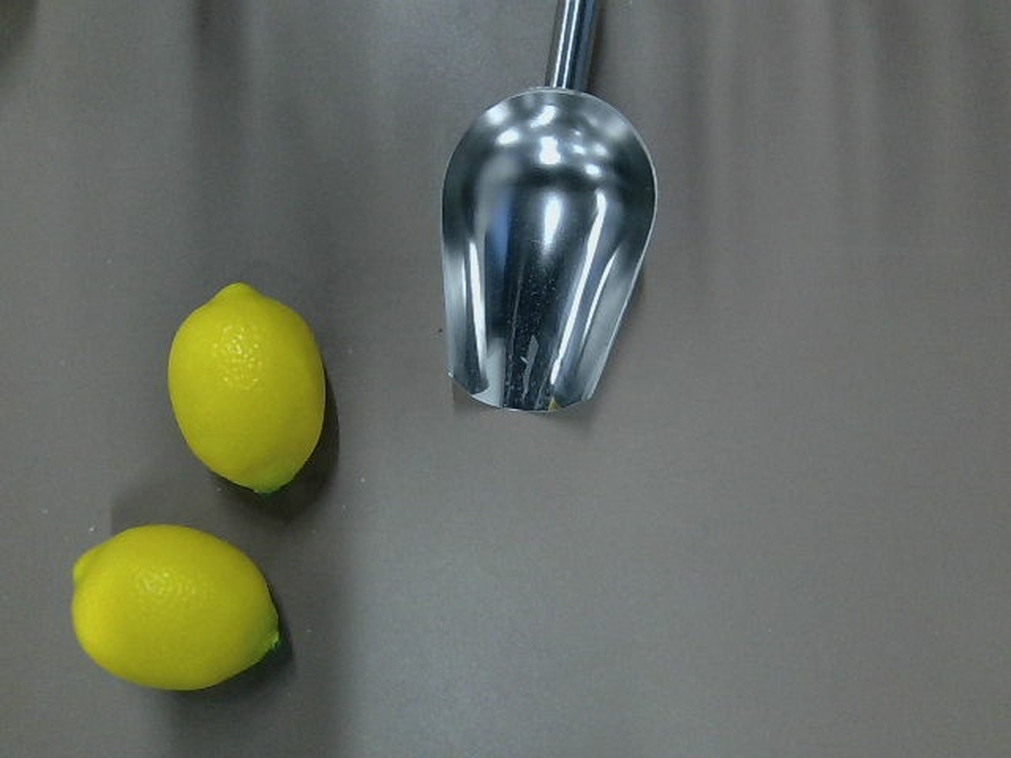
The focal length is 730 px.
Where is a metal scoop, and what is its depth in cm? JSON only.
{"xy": [548, 190], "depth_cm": 33.3}
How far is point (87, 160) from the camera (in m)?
0.363
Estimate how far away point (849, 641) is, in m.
0.379
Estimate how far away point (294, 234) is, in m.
0.367
